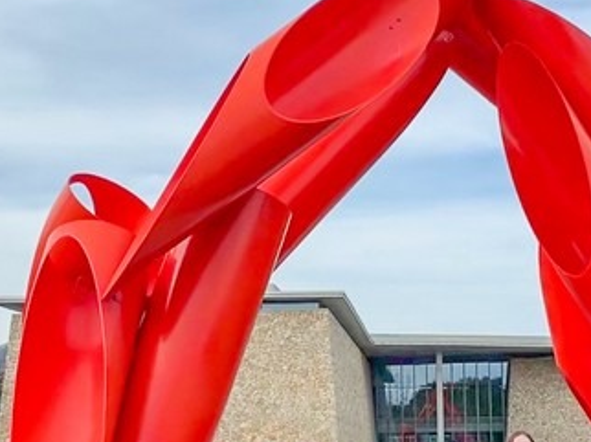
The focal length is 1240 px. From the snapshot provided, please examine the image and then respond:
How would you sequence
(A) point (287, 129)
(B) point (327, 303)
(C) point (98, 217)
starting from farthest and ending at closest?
(B) point (327, 303)
(C) point (98, 217)
(A) point (287, 129)

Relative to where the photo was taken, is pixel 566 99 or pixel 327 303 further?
pixel 327 303

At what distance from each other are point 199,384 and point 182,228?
107 cm

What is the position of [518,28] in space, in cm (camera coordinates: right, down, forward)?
(167, -144, 937)

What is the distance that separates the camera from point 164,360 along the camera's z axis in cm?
853

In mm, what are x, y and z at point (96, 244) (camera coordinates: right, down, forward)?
(-1371, 168, 8644)

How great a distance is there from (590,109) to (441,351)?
117 feet

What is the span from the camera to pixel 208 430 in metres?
8.44

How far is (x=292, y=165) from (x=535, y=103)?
1.87 m

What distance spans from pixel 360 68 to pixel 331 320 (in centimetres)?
2564

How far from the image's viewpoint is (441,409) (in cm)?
4518

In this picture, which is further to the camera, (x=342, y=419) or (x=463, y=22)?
(x=342, y=419)

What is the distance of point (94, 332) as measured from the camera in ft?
29.2

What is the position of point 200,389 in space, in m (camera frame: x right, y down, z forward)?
(-0.64, 1.15, 8.44)

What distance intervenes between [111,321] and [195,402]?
2.65 feet

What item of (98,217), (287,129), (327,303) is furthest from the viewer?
(327,303)

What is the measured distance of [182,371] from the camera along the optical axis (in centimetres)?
847

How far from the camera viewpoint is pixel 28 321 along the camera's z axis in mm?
8952

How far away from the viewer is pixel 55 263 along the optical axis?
351 inches

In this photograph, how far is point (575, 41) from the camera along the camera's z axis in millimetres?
9185

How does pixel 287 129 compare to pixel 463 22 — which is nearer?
pixel 287 129

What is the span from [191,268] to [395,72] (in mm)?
1997

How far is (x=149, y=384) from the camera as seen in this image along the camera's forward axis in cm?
851
